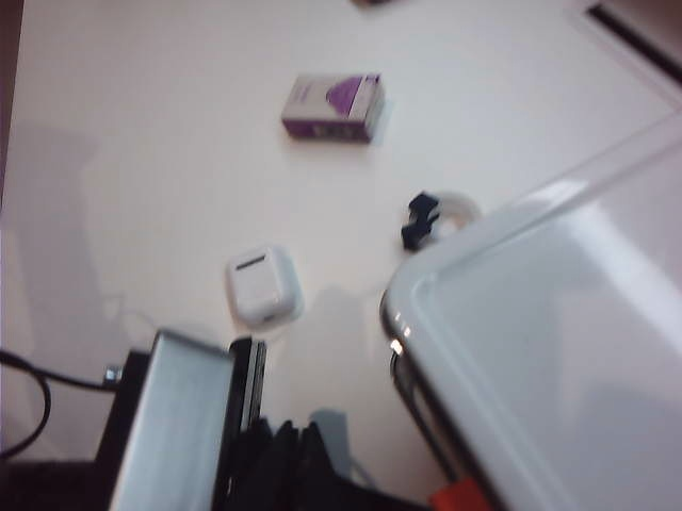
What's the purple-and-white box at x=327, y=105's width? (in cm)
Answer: 5.3
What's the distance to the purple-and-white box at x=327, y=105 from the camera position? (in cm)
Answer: 39.1
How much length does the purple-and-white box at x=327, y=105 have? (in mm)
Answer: 79
